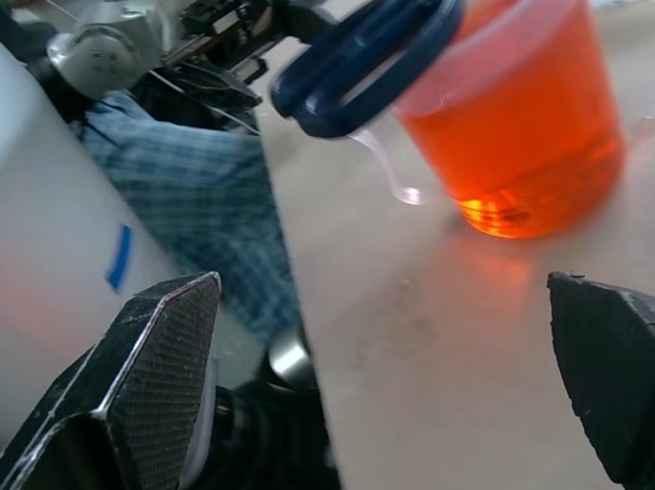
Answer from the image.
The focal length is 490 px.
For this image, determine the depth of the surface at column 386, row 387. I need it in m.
0.223
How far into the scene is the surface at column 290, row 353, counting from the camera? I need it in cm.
38.1
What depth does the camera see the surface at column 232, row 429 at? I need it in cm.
31.9
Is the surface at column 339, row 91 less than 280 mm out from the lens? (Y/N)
Y
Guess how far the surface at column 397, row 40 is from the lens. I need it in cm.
17.4
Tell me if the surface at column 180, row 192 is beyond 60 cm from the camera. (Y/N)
Y
